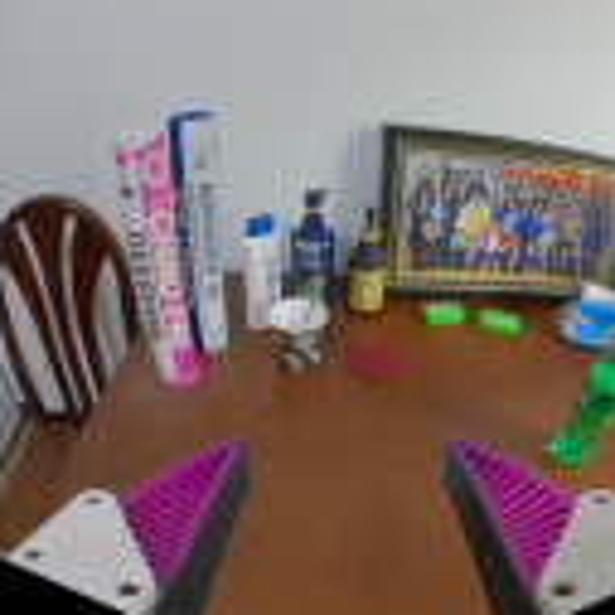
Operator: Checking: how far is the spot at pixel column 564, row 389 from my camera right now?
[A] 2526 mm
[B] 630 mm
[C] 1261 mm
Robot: B
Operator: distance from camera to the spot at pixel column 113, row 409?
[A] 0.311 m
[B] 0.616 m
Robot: B
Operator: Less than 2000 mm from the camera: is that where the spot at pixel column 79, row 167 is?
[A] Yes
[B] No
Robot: A
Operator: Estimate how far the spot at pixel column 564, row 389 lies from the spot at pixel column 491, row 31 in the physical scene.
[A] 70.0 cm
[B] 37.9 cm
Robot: A
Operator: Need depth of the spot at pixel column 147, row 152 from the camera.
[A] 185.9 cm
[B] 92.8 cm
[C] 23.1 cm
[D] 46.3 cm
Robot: D
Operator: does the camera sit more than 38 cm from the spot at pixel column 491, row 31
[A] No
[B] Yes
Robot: B
